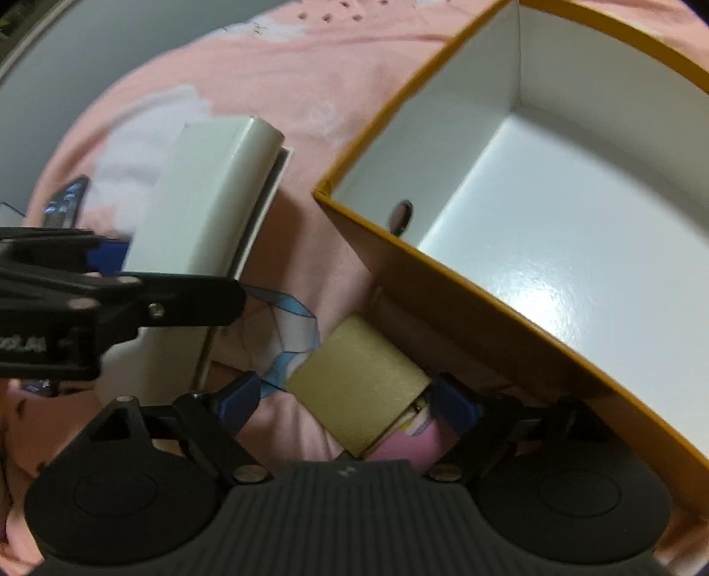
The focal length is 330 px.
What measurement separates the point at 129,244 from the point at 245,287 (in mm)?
74

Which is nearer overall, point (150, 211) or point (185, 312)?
point (185, 312)

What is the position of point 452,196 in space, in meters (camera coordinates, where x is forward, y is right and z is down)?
(0.224, 0.074, -0.073)

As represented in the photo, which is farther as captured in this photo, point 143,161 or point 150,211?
point 143,161

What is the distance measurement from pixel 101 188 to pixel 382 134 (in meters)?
0.184

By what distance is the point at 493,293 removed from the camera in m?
0.197

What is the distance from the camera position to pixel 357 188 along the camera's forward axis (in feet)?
0.478

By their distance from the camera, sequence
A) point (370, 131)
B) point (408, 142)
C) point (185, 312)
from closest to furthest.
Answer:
point (185, 312)
point (370, 131)
point (408, 142)

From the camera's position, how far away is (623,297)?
0.543 feet

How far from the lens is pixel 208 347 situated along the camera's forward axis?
138 mm

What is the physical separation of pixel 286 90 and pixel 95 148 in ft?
0.537

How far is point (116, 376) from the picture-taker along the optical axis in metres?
0.120

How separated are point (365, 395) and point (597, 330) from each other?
15.4 centimetres

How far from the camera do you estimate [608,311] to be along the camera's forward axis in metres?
0.168

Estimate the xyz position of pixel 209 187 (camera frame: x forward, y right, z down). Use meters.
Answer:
(0.122, -0.058, -0.045)

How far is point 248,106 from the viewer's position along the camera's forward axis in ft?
0.587

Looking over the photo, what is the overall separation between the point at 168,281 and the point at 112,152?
0.543ft

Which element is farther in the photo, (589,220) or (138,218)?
(589,220)

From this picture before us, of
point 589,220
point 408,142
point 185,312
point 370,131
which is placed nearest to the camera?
point 185,312

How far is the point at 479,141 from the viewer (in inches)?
8.56

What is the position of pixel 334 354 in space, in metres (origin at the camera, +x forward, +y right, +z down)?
(0.183, -0.008, 0.032)

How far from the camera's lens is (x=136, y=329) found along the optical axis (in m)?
0.094

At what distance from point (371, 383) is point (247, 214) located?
105mm
